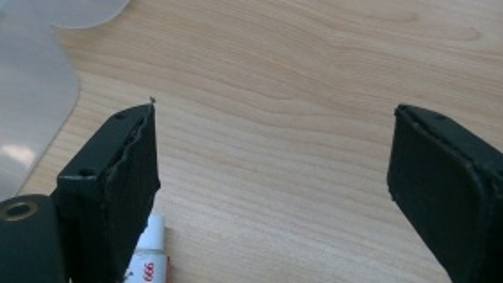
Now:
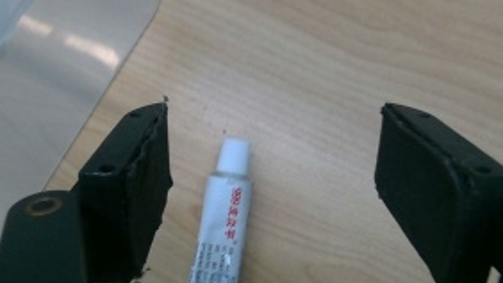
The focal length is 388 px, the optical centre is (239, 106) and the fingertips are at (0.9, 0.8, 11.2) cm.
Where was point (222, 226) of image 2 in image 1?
out of view
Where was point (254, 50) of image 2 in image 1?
[168, 130]
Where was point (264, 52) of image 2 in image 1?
[178, 131]
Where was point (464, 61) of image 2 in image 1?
[362, 116]
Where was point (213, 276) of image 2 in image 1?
out of view
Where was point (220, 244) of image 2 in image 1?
out of view
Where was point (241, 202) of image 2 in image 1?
[155, 277]
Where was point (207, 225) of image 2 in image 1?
out of view
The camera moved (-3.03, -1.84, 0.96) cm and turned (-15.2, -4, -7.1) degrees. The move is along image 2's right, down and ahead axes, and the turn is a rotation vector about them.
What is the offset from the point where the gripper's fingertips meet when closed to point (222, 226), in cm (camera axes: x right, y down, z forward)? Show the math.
Match in image 1: out of view, so can't triangulate
Depth ≈ 16.2 cm
Right of the camera = (x - centre x) · depth / focal length = (222 - 239) · 16.2 / 388 = -0.7 cm
Down from the camera = (y - centre y) · depth / focal length = (226 - 106) · 16.2 / 388 = 5.0 cm
From the fingertips = (right, down, depth) - fingertips = (-0.7, 5.0, 16.2) - (0.9, 0.8, 11.2) = (-1.6, 4.2, 5.0) cm
If I closed now, would that point be between the fingertips? no
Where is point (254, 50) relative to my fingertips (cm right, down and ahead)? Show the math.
Match in image 1: (168, 130)
Lens distortion: small
Without the rotation = (168, 130) rotated by (15.2, 4, 7.1) degrees = (199, 19)
Parallax in x = 199 - 254 = -55 px
Pixels from centre = 199 - 239 = -40 px
Depth = (focal length · move right - pixels from centre · move ahead) / parallax = (388 · (-3.03) - (-40) · 0.96) / (-55) = (-1175.64 - (-38.4)) / (-55) = -1137.24 / (-55) = 20.7 cm
Right of the camera = (x - centre x) · depth / focal length = (254 - 239) · 20.7 / 388 = 0.8 cm
Down from the camera = (y - centre y) · depth / focal length = (50 - 106) · 20.7 / 388 = -3.0 cm
From the fingertips = (right, down, depth) - fingertips = (0.8, -3.0, 20.7) - (0.9, 0.8, 11.2) = (-0.1, -3.8, 9.5) cm
If I closed now, would that point be between the fingertips? no
